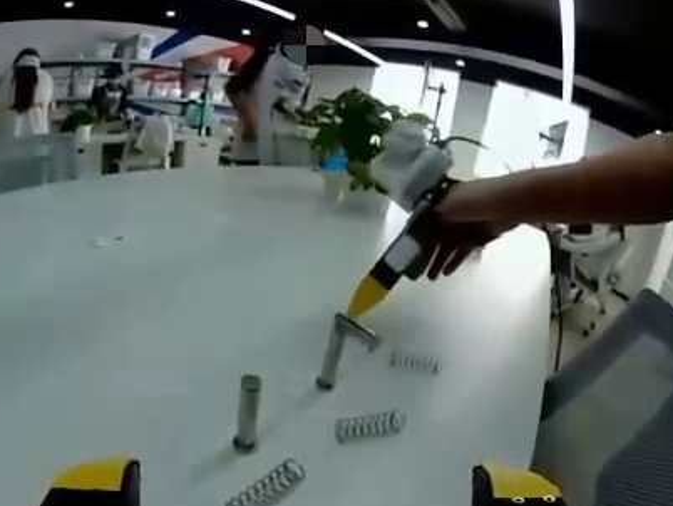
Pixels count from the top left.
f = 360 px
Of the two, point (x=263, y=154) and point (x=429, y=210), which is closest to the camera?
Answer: point (x=429, y=210)
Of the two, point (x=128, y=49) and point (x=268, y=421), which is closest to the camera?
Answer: point (x=268, y=421)
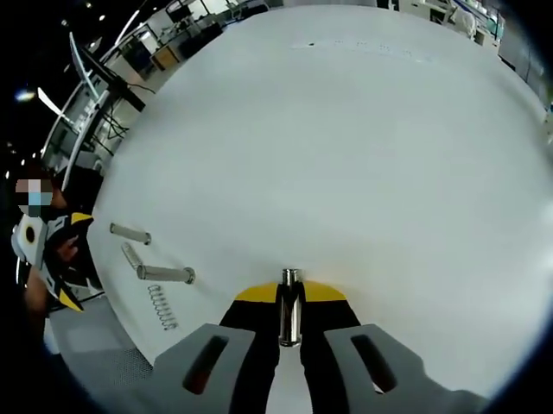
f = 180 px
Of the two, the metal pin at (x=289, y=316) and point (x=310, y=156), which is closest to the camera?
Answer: the metal pin at (x=289, y=316)
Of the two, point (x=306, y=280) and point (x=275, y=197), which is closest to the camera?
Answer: point (x=306, y=280)
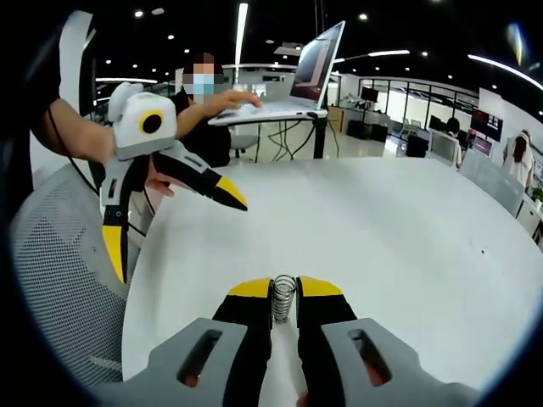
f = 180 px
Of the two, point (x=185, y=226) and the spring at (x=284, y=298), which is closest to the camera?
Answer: the spring at (x=284, y=298)
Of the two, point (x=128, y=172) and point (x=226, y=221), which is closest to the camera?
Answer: point (x=128, y=172)
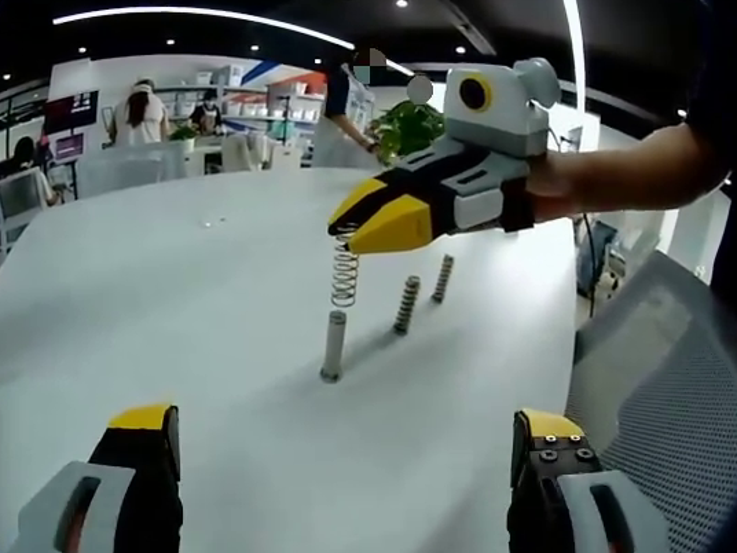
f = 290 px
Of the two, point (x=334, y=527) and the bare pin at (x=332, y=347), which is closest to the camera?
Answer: point (x=334, y=527)
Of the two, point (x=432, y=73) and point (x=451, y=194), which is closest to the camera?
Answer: point (x=451, y=194)
